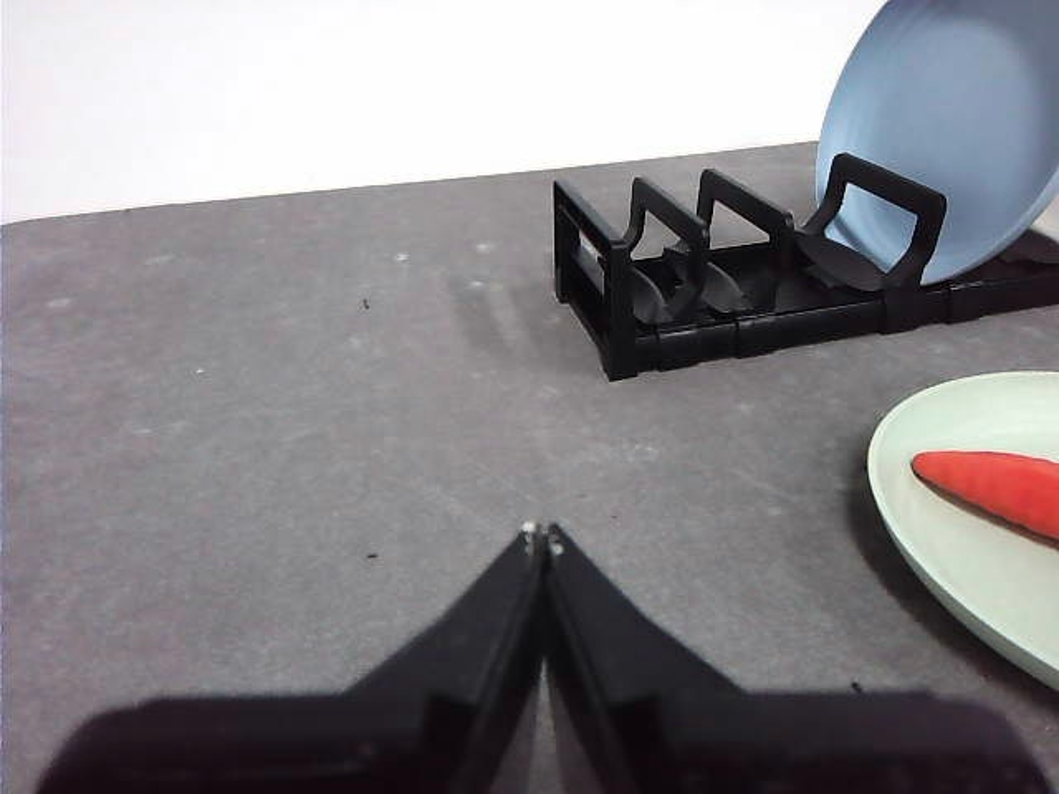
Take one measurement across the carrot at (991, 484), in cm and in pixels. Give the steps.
Actual span ≈ 2.3 cm
Opposite edges: (981, 508), (1004, 454)
Span in the image = sqrt((1004 - 981)^2 + (508 - 454)^2) = 59 px
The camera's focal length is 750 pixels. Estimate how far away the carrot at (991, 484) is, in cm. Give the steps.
Distance from the camera = focal length * actual span / span in the image = 750 * 2.3 / 59 = 29.2 cm
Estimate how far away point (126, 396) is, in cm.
41.9
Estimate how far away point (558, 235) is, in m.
0.492
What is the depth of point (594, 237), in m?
0.415
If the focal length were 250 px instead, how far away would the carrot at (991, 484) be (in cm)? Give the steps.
Distance from the camera = focal length * actual span / span in the image = 250 * 2.3 / 59 = 9.7 cm
